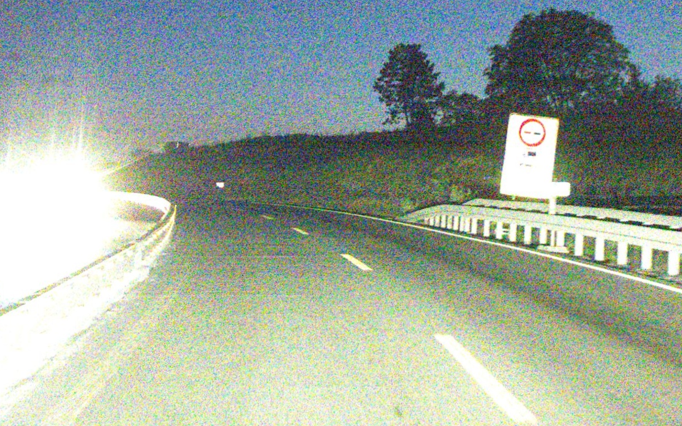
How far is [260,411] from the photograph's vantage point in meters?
12.3

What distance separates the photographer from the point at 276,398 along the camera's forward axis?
13.0 m

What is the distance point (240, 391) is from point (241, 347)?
3.25 metres

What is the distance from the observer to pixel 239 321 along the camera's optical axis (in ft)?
63.7

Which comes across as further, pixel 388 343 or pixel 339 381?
pixel 388 343

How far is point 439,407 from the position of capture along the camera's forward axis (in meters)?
12.5

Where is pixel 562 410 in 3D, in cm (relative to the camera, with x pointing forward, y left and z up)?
(1241, -144, -127)

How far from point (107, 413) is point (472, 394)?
2653 millimetres

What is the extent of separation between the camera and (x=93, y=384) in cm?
1372

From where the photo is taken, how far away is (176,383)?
1384cm

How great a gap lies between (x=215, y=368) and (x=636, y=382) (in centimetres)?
326

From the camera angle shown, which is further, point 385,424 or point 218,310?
point 218,310

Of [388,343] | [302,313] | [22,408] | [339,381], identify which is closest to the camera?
[22,408]

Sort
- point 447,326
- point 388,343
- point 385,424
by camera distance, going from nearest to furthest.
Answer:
point 385,424 → point 388,343 → point 447,326

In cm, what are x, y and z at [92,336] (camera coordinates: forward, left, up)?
(1750, 228, -112)

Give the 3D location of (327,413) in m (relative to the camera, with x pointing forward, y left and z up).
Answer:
(12.06, 0.08, -1.26)

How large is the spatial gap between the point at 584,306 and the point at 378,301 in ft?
7.93

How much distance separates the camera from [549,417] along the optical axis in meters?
12.0

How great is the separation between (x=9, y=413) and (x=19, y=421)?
48cm

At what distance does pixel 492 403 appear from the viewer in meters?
12.7

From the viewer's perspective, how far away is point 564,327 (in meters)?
19.3

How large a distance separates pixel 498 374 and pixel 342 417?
9.50ft
